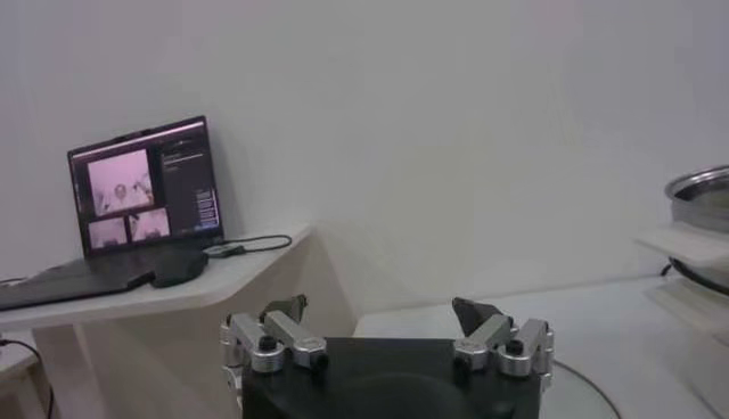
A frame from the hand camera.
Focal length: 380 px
1. What's the z-distance of the spot at (306, 116) from the camera, in centimetres?
74.5 cm
2. please estimate depth for the spot at (691, 117)
In centimetres, please.
61.1 cm
3. From this vantage point, how far off is the spot at (609, 148), in centimetres?
64.4 cm
4. Which is farther from the spot the photo was taken from, the spot at (368, 174) or the spot at (694, 177)?
the spot at (368, 174)
